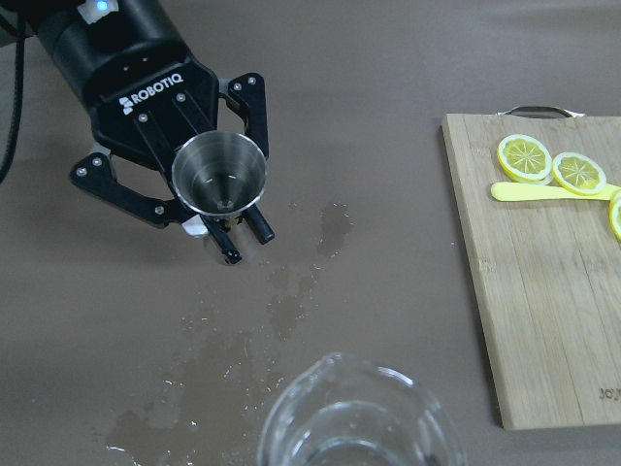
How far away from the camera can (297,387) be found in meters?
0.38

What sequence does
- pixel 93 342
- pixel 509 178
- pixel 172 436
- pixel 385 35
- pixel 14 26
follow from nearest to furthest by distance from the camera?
pixel 14 26, pixel 172 436, pixel 93 342, pixel 509 178, pixel 385 35

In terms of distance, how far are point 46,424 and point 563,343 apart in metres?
0.45

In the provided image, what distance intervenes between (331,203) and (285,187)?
0.05 meters

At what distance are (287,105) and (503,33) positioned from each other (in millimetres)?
318

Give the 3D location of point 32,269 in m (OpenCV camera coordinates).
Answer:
(-0.256, 0.035, 0.411)

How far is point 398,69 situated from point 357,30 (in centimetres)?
7.9

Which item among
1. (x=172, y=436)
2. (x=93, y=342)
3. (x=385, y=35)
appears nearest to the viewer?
(x=172, y=436)

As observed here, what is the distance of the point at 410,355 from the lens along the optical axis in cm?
40.6

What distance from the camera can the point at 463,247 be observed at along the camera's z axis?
45.7 centimetres

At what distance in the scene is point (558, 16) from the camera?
0.62 m

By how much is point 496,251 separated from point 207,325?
28.3 cm

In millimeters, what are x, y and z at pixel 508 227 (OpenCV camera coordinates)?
(198, -4, 450)

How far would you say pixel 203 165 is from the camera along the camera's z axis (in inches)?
9.75

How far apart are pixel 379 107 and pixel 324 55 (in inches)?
3.94

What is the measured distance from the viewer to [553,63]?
22.88 inches

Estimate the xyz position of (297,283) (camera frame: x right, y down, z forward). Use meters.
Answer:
(-0.014, 0.050, 0.426)

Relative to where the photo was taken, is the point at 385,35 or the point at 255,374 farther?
the point at 385,35

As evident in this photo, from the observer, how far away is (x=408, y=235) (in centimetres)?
45.8

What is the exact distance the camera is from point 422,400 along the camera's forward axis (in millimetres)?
389

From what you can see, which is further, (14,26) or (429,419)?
(429,419)

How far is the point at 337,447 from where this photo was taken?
35.9cm

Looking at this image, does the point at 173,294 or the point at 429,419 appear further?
the point at 173,294
